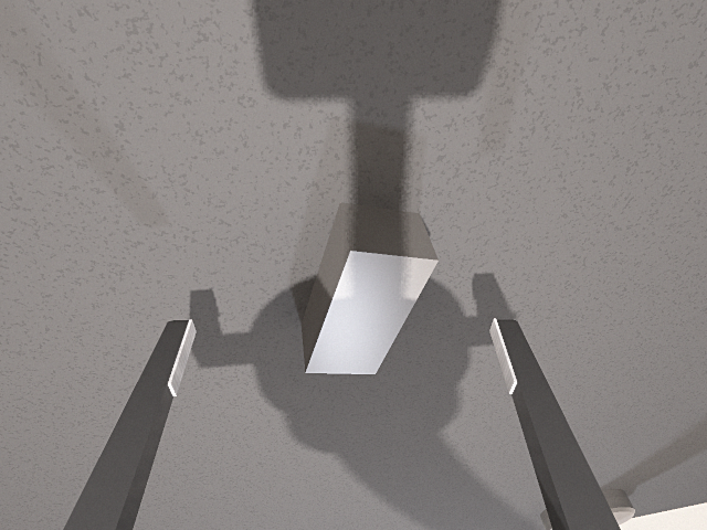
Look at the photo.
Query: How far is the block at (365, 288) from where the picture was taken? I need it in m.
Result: Seen from the camera, the block at (365, 288) lies at a depth of 0.143 m.
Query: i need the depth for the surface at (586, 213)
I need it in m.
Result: The range from the camera to the surface at (586, 213) is 0.167 m.
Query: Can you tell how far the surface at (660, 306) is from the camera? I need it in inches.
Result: The range from the camera to the surface at (660, 306) is 8.7 in.
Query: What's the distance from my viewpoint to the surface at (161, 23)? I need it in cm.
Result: Seen from the camera, the surface at (161, 23) lies at a depth of 10.3 cm.
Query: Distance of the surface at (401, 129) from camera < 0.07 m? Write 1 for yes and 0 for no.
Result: 0
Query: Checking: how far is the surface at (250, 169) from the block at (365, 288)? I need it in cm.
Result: The real-world distance between the surface at (250, 169) and the block at (365, 288) is approximately 5.1 cm.
